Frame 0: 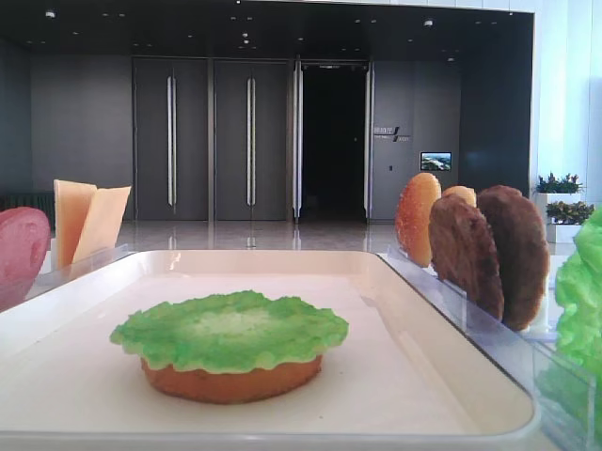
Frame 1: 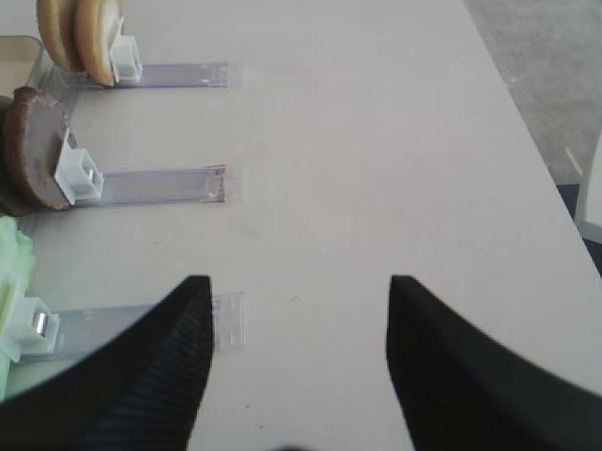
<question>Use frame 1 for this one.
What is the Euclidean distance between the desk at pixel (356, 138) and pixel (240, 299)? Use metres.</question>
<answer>Around 0.182 m</answer>
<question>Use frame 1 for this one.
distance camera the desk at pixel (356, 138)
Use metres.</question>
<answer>Around 0.407 m</answer>
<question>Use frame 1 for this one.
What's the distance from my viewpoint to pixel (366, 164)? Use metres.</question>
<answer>Around 0.390 m</answer>
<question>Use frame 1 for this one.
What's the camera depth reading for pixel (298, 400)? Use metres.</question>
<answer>Around 0.276 m</answer>
